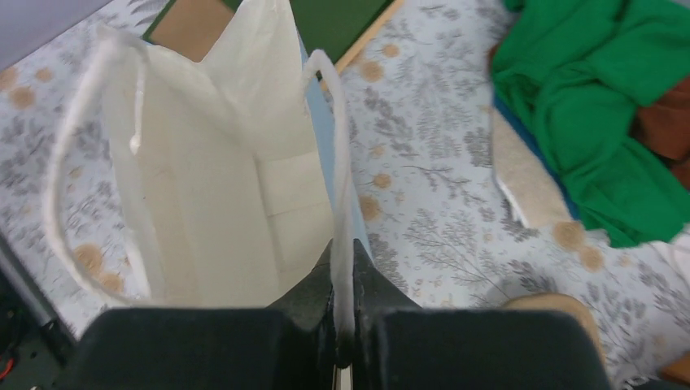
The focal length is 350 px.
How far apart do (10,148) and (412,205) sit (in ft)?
1.607

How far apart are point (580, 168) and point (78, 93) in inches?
23.02

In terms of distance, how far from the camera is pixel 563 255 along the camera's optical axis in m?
0.427

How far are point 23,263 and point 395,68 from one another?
1.650ft

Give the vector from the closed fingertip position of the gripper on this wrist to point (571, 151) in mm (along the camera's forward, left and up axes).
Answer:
(213, -233, 68)

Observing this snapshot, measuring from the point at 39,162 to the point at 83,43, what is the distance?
16.0 cm

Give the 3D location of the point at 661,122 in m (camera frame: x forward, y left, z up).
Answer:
(0.334, -0.300, 0.074)

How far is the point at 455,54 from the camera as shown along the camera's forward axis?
45.9cm

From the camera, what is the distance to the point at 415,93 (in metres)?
0.449

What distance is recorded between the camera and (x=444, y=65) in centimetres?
45.6

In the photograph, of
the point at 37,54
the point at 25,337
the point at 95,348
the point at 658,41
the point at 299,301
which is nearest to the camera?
the point at 95,348

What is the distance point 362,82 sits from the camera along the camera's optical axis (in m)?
0.448

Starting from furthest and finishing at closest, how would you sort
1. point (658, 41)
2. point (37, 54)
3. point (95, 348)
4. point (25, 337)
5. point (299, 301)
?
1. point (37, 54)
2. point (25, 337)
3. point (658, 41)
4. point (299, 301)
5. point (95, 348)

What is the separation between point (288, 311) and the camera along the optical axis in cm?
7.4

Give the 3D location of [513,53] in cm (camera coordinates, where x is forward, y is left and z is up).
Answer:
(39.3, -18.6, 16.5)

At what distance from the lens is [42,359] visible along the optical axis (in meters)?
0.380

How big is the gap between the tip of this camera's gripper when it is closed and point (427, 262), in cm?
29.2

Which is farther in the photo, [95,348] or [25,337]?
[25,337]

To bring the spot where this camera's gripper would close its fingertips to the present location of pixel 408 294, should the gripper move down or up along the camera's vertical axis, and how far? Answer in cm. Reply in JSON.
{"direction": "down", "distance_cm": 9.4}

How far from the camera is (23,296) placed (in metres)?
0.390

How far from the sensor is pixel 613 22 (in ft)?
1.149

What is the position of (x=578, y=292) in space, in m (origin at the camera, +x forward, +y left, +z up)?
(0.421, -0.278, -0.113)

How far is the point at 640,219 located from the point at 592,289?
114 mm

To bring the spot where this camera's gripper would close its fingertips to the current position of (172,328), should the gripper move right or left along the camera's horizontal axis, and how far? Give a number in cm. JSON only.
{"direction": "left", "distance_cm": 1.6}

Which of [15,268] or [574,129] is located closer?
[574,129]

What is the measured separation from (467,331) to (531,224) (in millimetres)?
431

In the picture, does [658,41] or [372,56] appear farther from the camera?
[372,56]
